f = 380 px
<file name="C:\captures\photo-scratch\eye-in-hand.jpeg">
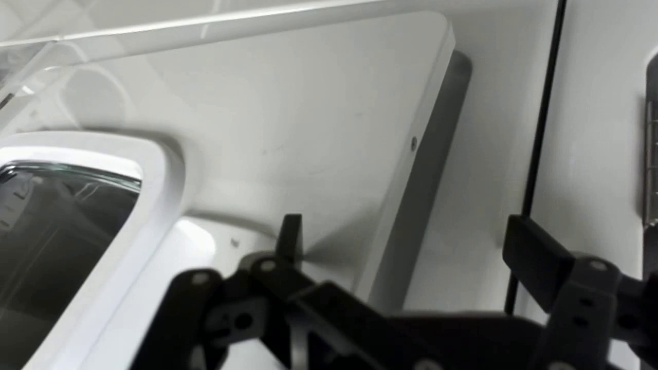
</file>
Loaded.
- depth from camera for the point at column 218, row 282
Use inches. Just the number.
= 4.3
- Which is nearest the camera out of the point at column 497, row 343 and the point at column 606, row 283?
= point at column 497, row 343
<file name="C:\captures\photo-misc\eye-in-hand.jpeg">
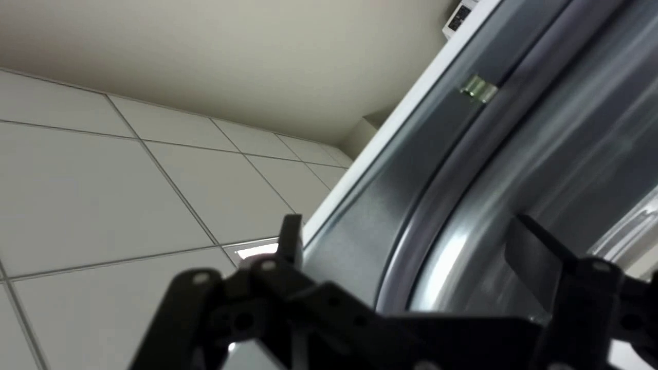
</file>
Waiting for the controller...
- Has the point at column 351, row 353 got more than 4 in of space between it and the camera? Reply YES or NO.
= NO
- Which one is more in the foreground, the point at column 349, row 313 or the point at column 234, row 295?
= point at column 349, row 313
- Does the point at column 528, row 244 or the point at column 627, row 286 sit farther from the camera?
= point at column 528, row 244
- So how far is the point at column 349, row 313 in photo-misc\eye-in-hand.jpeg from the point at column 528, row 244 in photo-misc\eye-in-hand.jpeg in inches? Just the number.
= 3.5
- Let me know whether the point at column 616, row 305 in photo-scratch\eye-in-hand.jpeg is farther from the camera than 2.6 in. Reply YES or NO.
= YES
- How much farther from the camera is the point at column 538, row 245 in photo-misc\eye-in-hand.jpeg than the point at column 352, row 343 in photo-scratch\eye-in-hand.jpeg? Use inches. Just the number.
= 2.2
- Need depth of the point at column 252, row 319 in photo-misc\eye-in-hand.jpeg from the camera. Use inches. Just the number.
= 4.6
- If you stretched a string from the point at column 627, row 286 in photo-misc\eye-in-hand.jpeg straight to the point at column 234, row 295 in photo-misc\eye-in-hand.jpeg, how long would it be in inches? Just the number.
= 4.6
